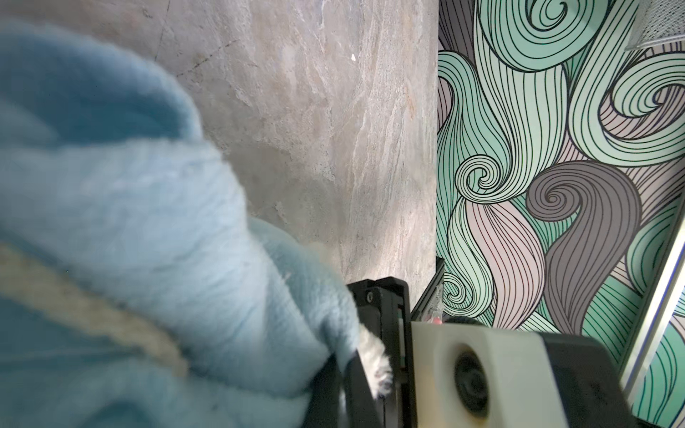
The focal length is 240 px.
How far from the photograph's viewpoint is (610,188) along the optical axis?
1.534 feet

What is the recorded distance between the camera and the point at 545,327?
2.019ft

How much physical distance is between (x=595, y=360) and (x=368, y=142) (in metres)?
0.29

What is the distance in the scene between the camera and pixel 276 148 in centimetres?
21.4

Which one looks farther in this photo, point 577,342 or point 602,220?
point 602,220

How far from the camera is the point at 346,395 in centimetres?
7.0

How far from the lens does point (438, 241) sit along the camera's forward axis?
71.1 centimetres

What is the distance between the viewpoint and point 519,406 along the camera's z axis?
6.5cm

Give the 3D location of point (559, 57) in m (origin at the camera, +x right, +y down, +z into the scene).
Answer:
(0.419, -0.287, 0.450)

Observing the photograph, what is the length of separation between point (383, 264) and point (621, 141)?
19.34 inches

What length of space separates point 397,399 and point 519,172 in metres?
0.60

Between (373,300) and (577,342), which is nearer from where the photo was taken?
(577,342)

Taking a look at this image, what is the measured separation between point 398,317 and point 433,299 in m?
0.59

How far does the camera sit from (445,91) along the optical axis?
0.58 m

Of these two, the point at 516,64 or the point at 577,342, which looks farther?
the point at 516,64

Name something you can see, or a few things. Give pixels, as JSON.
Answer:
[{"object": "light blue fleece garment", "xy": [148, 222]}]

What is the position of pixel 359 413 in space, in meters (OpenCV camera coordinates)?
(0.006, 0.047, 0.062)

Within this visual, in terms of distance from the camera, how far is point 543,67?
0.47 metres
